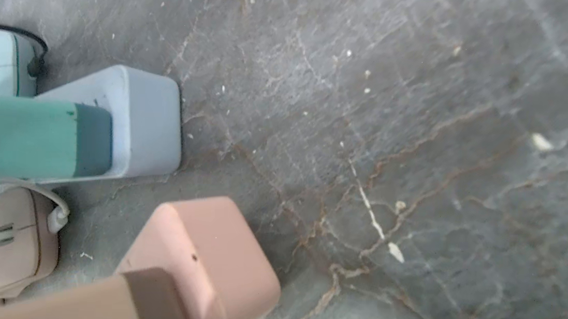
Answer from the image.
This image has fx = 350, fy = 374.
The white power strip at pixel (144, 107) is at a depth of 14.6 centimetres.
